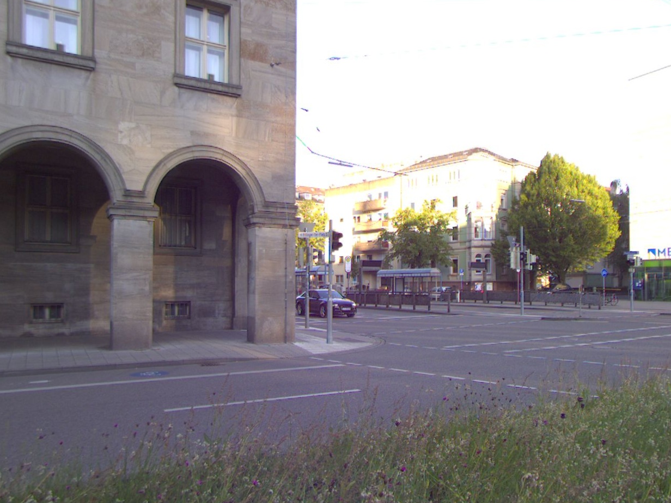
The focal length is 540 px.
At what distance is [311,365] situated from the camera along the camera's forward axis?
11079 millimetres

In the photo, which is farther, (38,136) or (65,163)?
(65,163)

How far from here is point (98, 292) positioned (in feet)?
52.7

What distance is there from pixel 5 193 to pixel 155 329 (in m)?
5.42

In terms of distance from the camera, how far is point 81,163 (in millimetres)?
16021

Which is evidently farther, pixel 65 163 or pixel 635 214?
pixel 635 214

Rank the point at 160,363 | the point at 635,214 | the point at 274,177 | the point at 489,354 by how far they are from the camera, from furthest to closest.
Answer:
the point at 635,214 → the point at 274,177 → the point at 489,354 → the point at 160,363

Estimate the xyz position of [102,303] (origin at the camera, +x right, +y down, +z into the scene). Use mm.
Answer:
(-6922, 1498, 16096)

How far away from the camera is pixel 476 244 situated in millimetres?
62375

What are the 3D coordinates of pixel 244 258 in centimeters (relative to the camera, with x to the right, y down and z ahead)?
(-256, 21, 1526)

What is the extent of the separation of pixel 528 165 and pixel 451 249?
1513 cm

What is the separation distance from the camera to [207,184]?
58.2 feet

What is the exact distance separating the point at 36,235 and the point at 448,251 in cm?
5494

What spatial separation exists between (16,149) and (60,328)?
495 centimetres

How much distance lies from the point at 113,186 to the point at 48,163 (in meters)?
3.82

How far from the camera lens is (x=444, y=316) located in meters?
24.9

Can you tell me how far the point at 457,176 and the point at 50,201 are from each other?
54837 millimetres

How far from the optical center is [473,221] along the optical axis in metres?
64.7

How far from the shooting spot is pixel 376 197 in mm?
72905

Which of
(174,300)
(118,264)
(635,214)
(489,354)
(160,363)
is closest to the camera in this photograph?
(160,363)

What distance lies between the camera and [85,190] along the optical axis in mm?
16010

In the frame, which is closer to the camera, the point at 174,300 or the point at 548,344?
the point at 548,344

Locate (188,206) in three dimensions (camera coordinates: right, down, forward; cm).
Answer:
(-477, -140, 1768)
